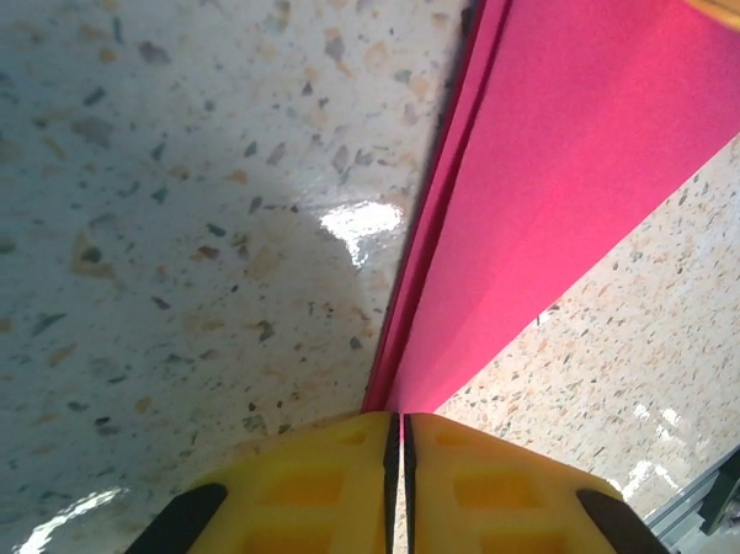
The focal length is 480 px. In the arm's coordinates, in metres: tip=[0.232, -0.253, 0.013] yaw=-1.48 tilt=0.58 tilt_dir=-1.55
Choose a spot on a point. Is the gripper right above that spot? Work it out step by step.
Point: pixel (420, 384)
Going straight down, the gripper lands at: (387, 418)
Offset right in the picture ~ 0.008 m
Offset up in the picture ~ 0.006 m
Picture right, in the arm's axes = (cos(yaw), sin(yaw)) = (cos(-1.48), sin(-1.48)) = (0.091, -0.996)
Picture up, in the arm's axes = (-sin(yaw), cos(yaw)) = (0.996, 0.091)
Move = offset right * picture right + offset up * picture up = 0.008 * (0.091, -0.996) + 0.006 * (0.996, 0.091) = (0.007, -0.007) m
Goal = tip + move = (0.232, -0.253) + (0.007, -0.007) = (0.239, -0.260) m
Length of the move = sqrt(0.007**2 + (-0.007)**2) = 0.010 m
Lined up (within 0.02 m)? 0.010 < 0.02, so yes
